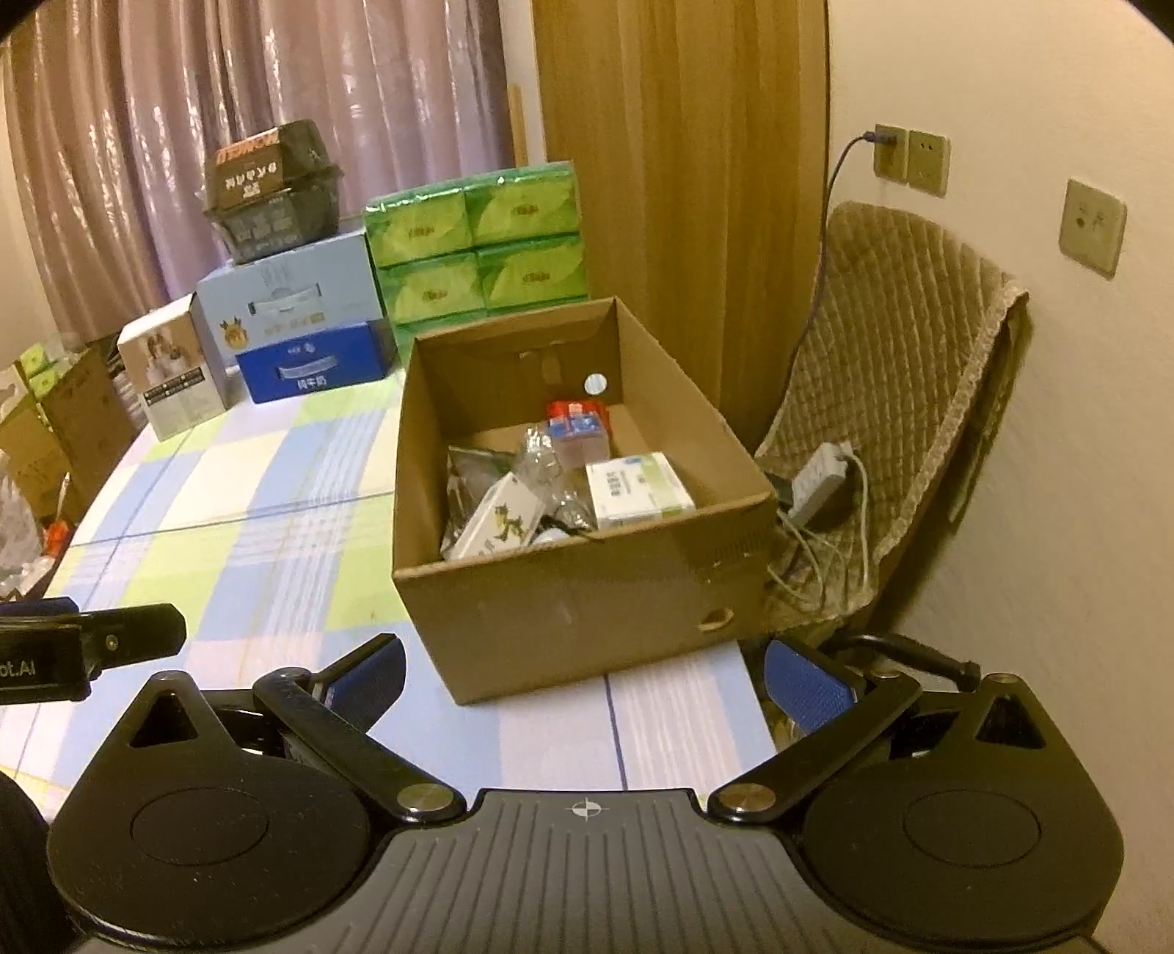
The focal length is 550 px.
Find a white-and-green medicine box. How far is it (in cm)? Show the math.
Pixel: (639, 489)
Edge pixels: (591, 497), (680, 480)
Size in pixels = √((680 − 591)² + (497 − 480)²) = 91 px
True size ≈ 7.4 cm
Depth = focal length × true size / size in pixels = 550 × 7.4 / 91 = 44.7 cm
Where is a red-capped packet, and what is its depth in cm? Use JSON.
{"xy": [580, 419], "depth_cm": 52.5}
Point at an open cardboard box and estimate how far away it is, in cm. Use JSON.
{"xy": [573, 595], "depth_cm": 30.0}
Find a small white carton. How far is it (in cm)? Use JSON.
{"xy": [500, 525], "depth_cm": 37.1}
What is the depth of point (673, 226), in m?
0.837
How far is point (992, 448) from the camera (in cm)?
59.4
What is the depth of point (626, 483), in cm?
44.3
